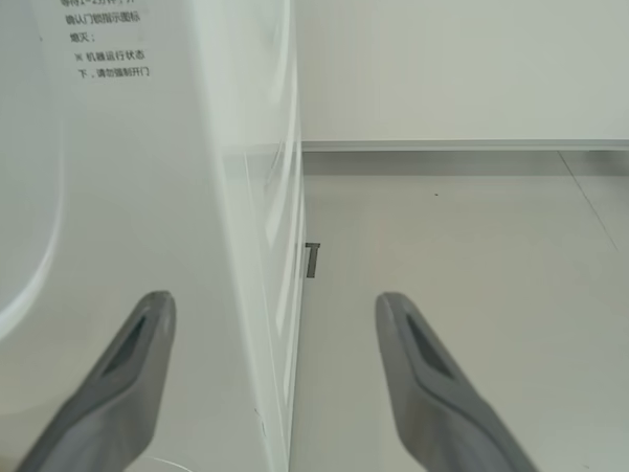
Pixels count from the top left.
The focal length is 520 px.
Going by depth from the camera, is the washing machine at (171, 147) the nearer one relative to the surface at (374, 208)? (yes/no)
yes

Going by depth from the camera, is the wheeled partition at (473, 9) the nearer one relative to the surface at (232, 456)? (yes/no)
no

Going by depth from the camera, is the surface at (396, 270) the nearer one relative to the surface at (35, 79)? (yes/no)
no

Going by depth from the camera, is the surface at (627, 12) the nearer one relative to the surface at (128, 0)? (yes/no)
no

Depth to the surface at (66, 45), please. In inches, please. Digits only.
6.8

